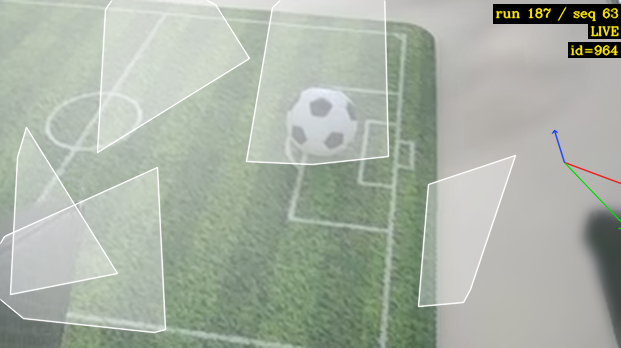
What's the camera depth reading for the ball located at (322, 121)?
237 mm

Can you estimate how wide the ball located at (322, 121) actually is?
22 mm

